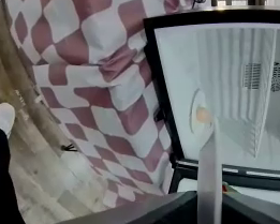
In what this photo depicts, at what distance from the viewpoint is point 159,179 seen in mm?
438

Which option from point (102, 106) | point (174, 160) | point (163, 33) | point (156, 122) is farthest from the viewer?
point (174, 160)

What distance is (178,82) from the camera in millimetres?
370

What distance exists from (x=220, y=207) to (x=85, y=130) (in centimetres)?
42.3

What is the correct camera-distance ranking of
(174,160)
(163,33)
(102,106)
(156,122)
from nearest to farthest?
(163,33) → (102,106) → (156,122) → (174,160)

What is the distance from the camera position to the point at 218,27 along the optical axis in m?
0.21

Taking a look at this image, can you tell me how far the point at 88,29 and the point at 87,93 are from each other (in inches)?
4.87

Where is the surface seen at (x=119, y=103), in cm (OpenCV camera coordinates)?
(-3.7, -1.5, 31.0)

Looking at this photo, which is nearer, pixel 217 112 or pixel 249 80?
pixel 249 80

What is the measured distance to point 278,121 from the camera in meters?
0.41

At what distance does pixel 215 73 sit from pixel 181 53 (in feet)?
0.56

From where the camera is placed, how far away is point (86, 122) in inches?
16.75

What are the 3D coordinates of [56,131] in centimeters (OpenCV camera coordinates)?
(-46.7, 10.2, 93.2)

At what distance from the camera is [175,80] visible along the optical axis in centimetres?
35.8

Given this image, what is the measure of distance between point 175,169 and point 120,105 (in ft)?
0.83

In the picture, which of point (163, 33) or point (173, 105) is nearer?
point (163, 33)

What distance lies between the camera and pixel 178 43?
34.2 centimetres

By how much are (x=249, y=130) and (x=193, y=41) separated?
338 mm

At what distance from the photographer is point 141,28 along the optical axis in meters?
0.32

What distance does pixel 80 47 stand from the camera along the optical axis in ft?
0.90

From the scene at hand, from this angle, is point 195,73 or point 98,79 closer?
point 98,79

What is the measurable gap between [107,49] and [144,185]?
0.39m

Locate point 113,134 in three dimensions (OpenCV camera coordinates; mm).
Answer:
(-60, 49, 377)
